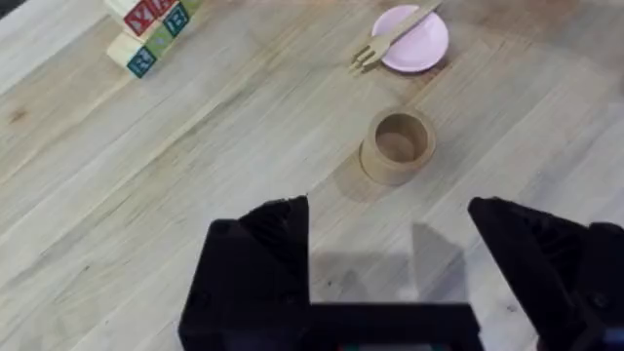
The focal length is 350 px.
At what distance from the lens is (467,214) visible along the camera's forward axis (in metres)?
0.34

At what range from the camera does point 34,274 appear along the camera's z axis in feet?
1.13

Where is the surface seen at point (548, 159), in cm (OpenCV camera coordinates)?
(23.2, -1.9, 34.5)

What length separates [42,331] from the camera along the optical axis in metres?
0.33

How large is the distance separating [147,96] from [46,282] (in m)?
0.21

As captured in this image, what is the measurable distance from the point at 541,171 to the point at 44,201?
0.50 meters

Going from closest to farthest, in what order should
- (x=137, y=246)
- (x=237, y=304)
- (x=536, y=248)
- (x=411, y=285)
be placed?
(x=237, y=304) → (x=536, y=248) → (x=411, y=285) → (x=137, y=246)

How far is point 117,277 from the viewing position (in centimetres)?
33.9

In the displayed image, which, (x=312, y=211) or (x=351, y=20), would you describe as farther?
(x=351, y=20)

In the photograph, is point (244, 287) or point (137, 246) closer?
point (244, 287)

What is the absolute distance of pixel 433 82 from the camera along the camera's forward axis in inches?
14.61

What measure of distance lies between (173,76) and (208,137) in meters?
0.09

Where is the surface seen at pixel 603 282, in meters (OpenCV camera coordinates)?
(0.110, 0.039, 0.133)

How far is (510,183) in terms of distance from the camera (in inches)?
13.43

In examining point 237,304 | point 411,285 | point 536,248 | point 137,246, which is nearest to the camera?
point 237,304

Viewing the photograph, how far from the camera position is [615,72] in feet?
1.19

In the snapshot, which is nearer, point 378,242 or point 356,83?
point 378,242

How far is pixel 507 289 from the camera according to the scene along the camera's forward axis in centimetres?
31.9

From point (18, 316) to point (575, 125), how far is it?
569 millimetres

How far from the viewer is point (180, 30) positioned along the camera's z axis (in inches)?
15.81

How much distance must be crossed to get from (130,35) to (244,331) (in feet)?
1.25

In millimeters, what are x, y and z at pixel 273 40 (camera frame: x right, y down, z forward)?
(-40, -154, 394)

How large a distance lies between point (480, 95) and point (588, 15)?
15.2cm
